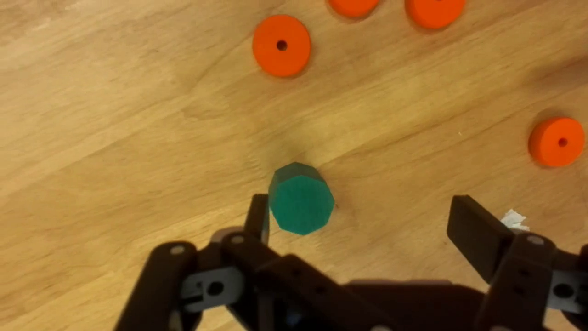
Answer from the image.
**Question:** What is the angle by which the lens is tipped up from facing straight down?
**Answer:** Around 13°

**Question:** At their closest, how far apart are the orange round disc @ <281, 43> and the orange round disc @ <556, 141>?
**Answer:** Around 174 mm

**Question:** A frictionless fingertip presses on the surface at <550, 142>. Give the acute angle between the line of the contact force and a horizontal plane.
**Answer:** Around 89°

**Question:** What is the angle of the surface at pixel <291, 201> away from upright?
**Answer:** Around 89°

